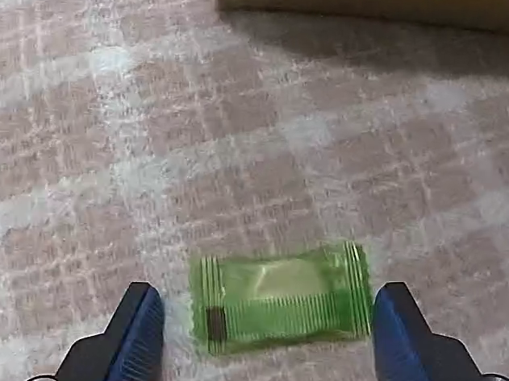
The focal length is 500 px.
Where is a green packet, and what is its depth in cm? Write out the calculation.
Position in the image: (261, 300)
Endpoints: (192, 307), (368, 288)
Span in the image = sqrt((368 - 192)**2 + (307 - 288)**2) = 177 px
Actual span ~ 4.6 cm
Depth = focal length * actual span / span in the image = 500 * 4.6 / 177 = 13.0 cm
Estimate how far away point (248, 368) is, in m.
0.12
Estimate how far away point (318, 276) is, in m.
0.13
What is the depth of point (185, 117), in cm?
14.0
